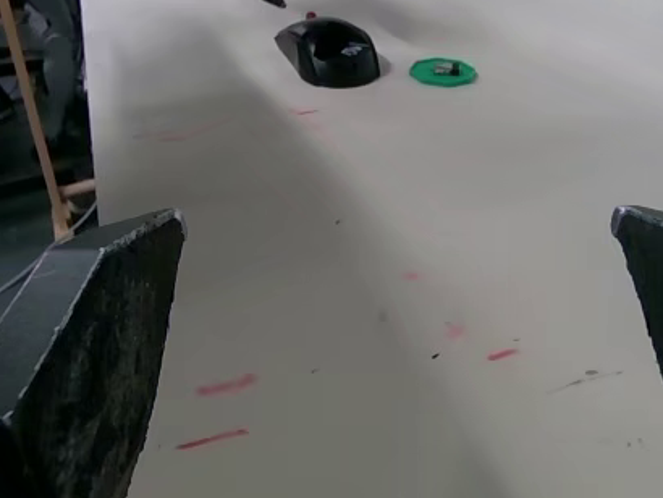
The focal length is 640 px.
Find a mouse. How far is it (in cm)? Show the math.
Pixel: (330, 50)
Endpoints: (296, 70), (367, 35)
Apparent size = √((367 - 296)² + (70 - 35)²) = 79 px
Physical size ≈ 5.8 cm
Depth = focal length × physical size / apparent size = 640 × 5.8 / 79 = 47.0 cm
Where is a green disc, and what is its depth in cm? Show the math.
Pixel: (442, 71)
Endpoints: (411, 72), (476, 72)
Apparent size = 476 - 411 = 65 px
Physical size ≈ 4.7 cm
Depth = focal length × physical size / apparent size = 640 × 4.7 / 65 = 46.3 cm
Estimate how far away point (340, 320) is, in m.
0.25
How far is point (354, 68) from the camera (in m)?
0.45
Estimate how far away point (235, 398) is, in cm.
21.7
